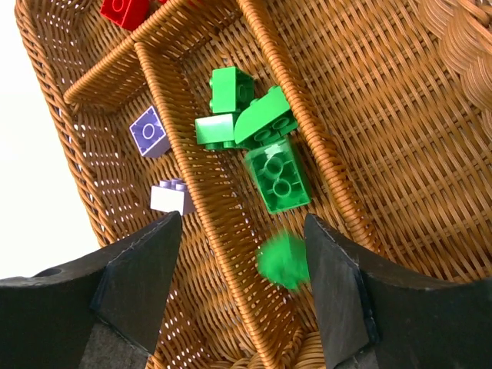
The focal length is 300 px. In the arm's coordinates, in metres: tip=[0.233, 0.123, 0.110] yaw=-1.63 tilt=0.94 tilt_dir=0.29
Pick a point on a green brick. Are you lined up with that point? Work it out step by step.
Green brick: at (233, 88)
Going straight down, the gripper lands at: (289, 207)
Gap right in the image ~ -0.035 m
Gap up in the image ~ 0.084 m
Image right, in the arm's axes = (cos(yaw), sin(yaw)) = (cos(-1.63), sin(-1.63)) = (-0.059, -0.998)
Image up, in the arm's axes = (-sin(yaw), cos(yaw)) = (0.998, -0.059)
Move = gap right * image right + gap up * image up = -0.035 * (-0.059, -0.998) + 0.084 * (0.998, -0.059) = (0.086, 0.030) m
Target = tip + move = (0.233, 0.123) + (0.086, 0.030) = (0.319, 0.153) m
Length of the move = sqrt(0.086**2 + 0.030**2) = 0.091 m
Lined up (within 0.02 m)? 0.091 >= 0.02, so no
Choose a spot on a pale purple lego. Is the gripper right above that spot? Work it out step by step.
Pale purple lego: at (147, 131)
Going straight down, the gripper lands at: (289, 207)
Gap right in the image ~ -0.125 m
Gap up in the image ~ 0.062 m
Image right, in the arm's axes = (cos(yaw), sin(yaw)) = (cos(-1.63), sin(-1.63)) = (-0.059, -0.998)
Image up, in the arm's axes = (-sin(yaw), cos(yaw)) = (0.998, -0.059)
Move = gap right * image right + gap up * image up = -0.125 * (-0.059, -0.998) + 0.062 * (0.998, -0.059) = (0.069, 0.121) m
Target = tip + move = (0.233, 0.123) + (0.069, 0.121) = (0.302, 0.244) m
Length of the move = sqrt(0.069**2 + 0.121**2) = 0.139 m
Lined up (within 0.02 m)? 0.139 >= 0.02, so no
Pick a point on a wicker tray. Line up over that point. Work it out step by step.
Wicker tray: at (392, 140)
Going straight down, the gripper lands at: (289, 207)
Gap right in the image ~ 0.066 m
Gap up in the image ~ 0.046 m
Image right, in the arm's axes = (cos(yaw), sin(yaw)) = (cos(-1.63), sin(-1.63)) = (-0.059, -0.998)
Image up, in the arm's axes = (-sin(yaw), cos(yaw)) = (0.998, -0.059)
Move = gap right * image right + gap up * image up = 0.066 * (-0.059, -0.998) + 0.046 * (0.998, -0.059) = (0.042, -0.069) m
Target = tip + move = (0.233, 0.123) + (0.042, -0.069) = (0.275, 0.054) m
Length of the move = sqrt(0.042**2 + (-0.069)**2) = 0.081 m
Lined up before the move (within 0.02 m)? 0.081 >= 0.02, so no
